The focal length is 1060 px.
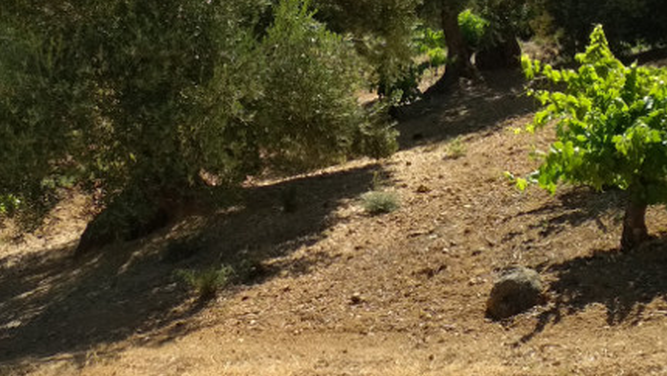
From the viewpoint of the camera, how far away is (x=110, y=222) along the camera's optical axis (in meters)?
10.9

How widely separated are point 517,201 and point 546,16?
919 cm

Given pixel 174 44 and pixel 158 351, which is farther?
pixel 174 44

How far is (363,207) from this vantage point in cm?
1096

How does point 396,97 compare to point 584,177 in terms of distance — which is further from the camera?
point 396,97

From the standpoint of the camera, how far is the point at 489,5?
18.3m

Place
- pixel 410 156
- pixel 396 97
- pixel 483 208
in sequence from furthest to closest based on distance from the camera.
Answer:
pixel 396 97 > pixel 410 156 > pixel 483 208

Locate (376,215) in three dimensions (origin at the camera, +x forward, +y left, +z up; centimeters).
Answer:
(1062, -42, -27)

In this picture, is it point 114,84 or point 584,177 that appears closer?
point 584,177

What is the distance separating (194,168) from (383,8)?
4323 millimetres

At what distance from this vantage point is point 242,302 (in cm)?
900

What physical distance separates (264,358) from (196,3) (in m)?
4.09

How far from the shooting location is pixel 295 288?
29.7 feet

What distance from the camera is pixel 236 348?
7.89 meters

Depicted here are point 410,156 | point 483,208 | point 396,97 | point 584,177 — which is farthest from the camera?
point 396,97

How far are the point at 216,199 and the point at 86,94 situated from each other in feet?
6.23

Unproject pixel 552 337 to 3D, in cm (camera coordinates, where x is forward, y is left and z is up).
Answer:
(690, -141, -96)

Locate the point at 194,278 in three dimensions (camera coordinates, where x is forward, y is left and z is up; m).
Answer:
(9.45, 1.23, -0.80)

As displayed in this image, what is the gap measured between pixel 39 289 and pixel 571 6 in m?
10.8

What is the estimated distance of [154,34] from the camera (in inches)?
395

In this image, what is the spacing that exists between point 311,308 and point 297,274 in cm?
89

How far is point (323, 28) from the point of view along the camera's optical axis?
11363 mm

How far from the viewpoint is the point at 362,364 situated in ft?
23.4
